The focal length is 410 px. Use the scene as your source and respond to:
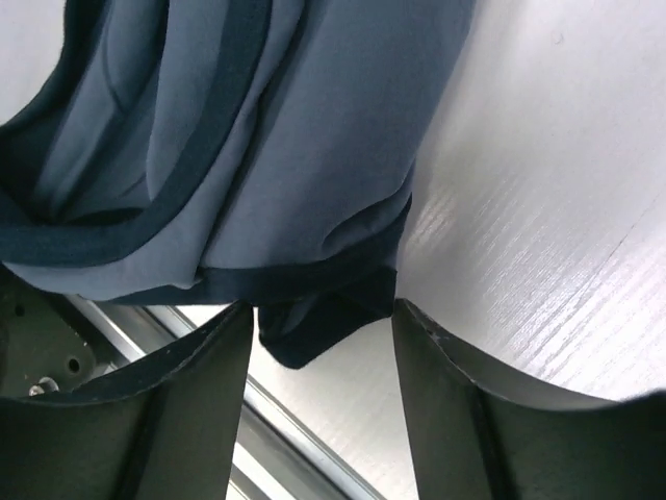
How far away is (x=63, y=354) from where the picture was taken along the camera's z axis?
0.191 metres

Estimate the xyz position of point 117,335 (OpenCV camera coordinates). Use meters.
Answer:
(-0.102, 0.039, 0.191)

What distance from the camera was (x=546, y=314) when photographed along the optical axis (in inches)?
5.33

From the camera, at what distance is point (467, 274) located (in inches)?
5.58

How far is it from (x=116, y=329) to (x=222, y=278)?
0.290ft

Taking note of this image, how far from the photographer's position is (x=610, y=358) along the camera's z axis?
5.17 inches

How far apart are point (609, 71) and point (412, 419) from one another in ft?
0.395

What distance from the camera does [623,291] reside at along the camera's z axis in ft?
0.420

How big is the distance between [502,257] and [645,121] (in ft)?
0.189

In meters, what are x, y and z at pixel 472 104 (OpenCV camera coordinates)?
(0.047, -0.049, 0.135)

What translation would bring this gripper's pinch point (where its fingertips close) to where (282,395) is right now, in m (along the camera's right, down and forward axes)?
(-0.017, 0.039, 0.020)

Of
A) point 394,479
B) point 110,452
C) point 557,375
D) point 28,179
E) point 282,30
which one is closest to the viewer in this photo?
point 110,452

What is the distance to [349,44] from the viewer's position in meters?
0.111

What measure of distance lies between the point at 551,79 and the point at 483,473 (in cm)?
11.8

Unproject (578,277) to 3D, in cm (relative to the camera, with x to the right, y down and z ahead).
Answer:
(8.0, 0.8, 13.2)

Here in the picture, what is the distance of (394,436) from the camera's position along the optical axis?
0.156 m

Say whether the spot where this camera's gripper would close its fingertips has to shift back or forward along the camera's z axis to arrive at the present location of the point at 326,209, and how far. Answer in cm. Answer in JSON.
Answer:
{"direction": "back", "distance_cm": 2.5}

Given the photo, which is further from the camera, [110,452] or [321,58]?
[321,58]

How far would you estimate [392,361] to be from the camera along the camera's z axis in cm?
15.3

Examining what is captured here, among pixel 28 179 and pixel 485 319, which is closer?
pixel 485 319

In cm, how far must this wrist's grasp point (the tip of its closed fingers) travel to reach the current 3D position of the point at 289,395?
4.5

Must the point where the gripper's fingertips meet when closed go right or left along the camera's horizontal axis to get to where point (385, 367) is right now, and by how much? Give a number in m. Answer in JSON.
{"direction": "right", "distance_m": 0.024}

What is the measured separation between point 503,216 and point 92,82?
0.168m

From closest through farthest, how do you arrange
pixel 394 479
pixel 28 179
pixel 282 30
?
pixel 282 30, pixel 394 479, pixel 28 179

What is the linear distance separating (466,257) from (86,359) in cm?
17.4

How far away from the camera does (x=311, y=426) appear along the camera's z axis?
16.7 centimetres

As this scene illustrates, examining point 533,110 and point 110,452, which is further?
point 533,110
